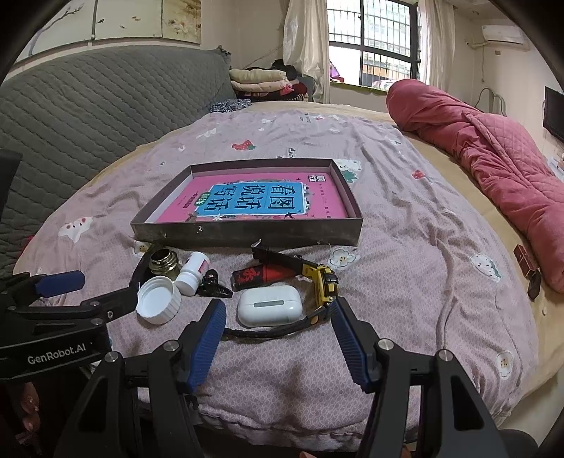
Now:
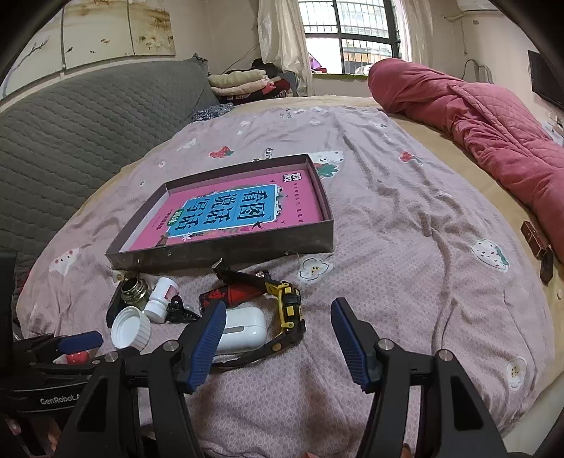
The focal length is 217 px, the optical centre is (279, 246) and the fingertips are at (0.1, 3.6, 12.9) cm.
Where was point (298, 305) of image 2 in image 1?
[337, 284]
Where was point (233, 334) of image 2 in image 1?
[273, 307]
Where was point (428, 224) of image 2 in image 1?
[434, 235]
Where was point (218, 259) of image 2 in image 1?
[257, 240]
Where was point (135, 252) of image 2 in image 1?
[163, 225]
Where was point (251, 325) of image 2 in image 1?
[290, 299]
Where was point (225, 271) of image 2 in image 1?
[265, 250]
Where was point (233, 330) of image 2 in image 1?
[273, 303]
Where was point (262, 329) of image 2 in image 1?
[299, 304]
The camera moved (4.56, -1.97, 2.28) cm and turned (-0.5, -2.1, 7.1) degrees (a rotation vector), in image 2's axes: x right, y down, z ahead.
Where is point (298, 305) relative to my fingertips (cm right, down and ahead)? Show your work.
Same point in image 1: (337, 284)
Lens distortion: small
With the camera's turn undone = (337, 284) rotated by (0.5, 2.1, -7.1) degrees = (350, 274)
Disparity in x = 350 − 298 = 52 px
Pixels from centre = 350 − 279 = 71 px
Depth = (focal length × move right − pixels from centre × move ahead) ÷ disparity = (217 × 4.56 − 71 × 2.28) ÷ 52 = (989.52 − 161.88) ÷ 52 = 827.64 ÷ 52 = 15.9 cm
Right of the camera ≈ 1.4 cm
Down from the camera ≈ 4.5 cm
From the fingertips = (right, down, depth) − fingertips = (1.4, 4.5, 15.9) − (0.1, 3.6, 12.9) = (1.3, 0.9, 3.0) cm
Would the fingertips close on that exact spot? no
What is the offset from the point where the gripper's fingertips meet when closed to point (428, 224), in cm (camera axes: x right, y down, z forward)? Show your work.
Same point in image 1: (434, 235)
Lens distortion: too large to triangulate
Depth ≈ 23.6 cm
Right of the camera ≈ 19.5 cm
Down from the camera ≈ -2.9 cm
From the fingertips = (right, down, depth) − fingertips = (19.5, -2.9, 23.6) − (0.1, 3.6, 12.9) = (19.4, -6.5, 10.7) cm
Would the fingertips close on that exact spot? no
